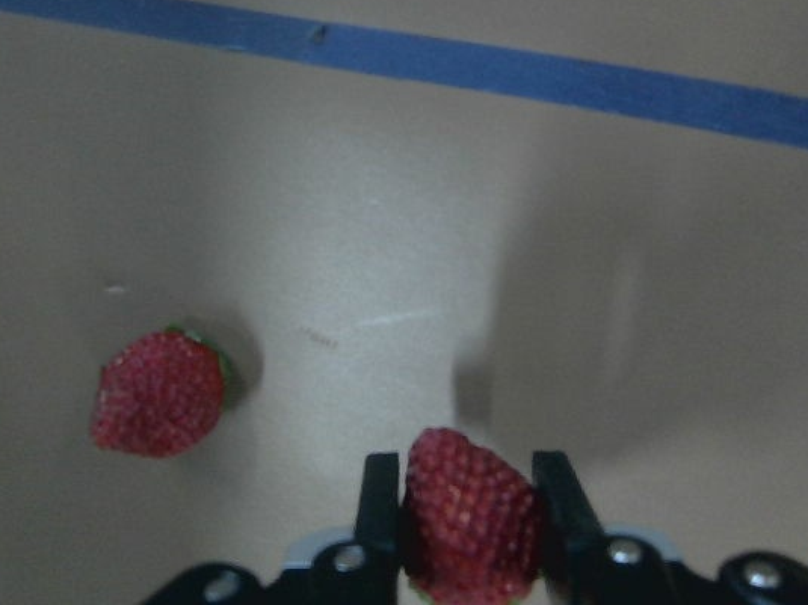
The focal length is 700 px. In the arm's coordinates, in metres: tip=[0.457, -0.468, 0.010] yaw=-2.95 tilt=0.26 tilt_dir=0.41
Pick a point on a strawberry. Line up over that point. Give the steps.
Strawberry: pixel (471, 506)
Going straight down, the gripper lands at: (466, 497)
Error right in the image ≈ 0.007 m
Error up in the image ≈ 0.014 m
Image right, in the arm's axes = (cos(yaw), sin(yaw)) = (cos(-2.95), sin(-2.95)) = (-0.982, -0.190)
Image up, in the arm's axes = (-sin(yaw), cos(yaw)) = (0.190, -0.982)
Move = error right · image right + error up · image up = 0.007 · (-0.982, -0.190) + 0.014 · (0.190, -0.982) = (-0.004, -0.015) m
New position = tip + move = (0.457, -0.468) + (-0.004, -0.015) = (0.453, -0.483) m
Length of the move = √((-0.004)² + (-0.015)²) = 0.016 m
Lined up already (within 0.02 m)? 0.016 < 0.02, so yes
